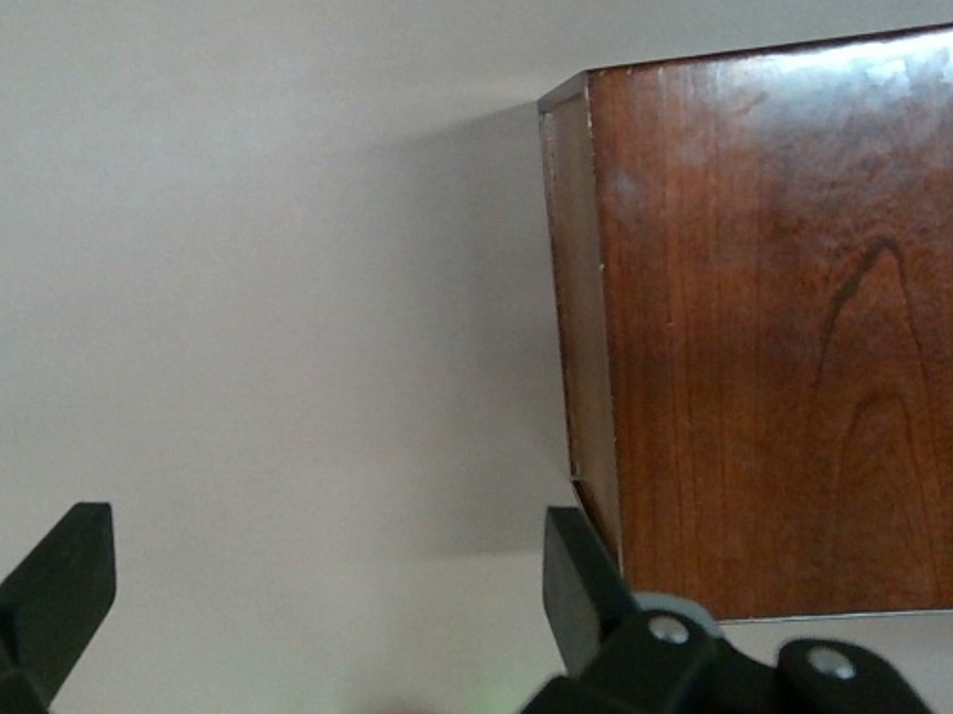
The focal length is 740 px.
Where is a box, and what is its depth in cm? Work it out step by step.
Position in the image: (785, 318)
Opposite edges: (755, 51), (784, 615)
Apparent size = sqrt((784 - 755)^2 + (615 - 51)^2) = 565 px
Actual size ≈ 33.8 cm
Depth = focal length * actual size / apparent size = 740 * 33.8 / 565 = 44.3 cm
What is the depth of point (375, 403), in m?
0.671
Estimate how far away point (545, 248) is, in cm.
63.6
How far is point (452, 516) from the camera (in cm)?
68.0
